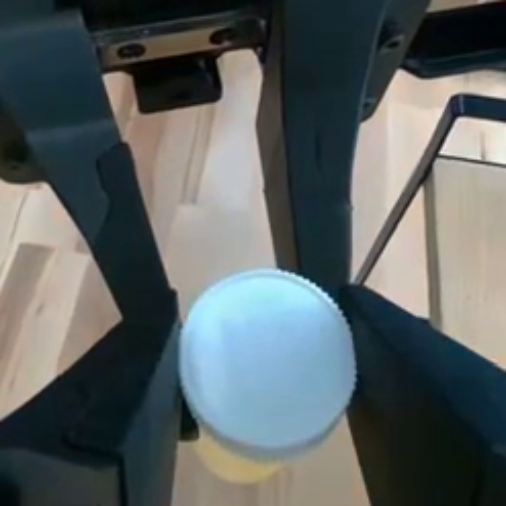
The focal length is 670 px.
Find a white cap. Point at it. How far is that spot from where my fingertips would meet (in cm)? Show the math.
Where the fingertips would meet: at (265, 315), depth ≈ 10.9 cm
White cap: at (265, 359), depth ≈ 9.1 cm
Forward = object depth − fingertip depth = 9.1 − 10.9 = -1.8 cm
Right of the fingertips ≈ -0.2 cm
Down from the fingertips ≈ 0.3 cm
Straight-line distance = √(forward² + right² + down²) = √((-1.8)² + (-0.2)² + 0.3²) = 1.8 cm
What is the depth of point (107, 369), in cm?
7.6
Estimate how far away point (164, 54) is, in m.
0.14
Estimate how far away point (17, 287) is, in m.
0.39
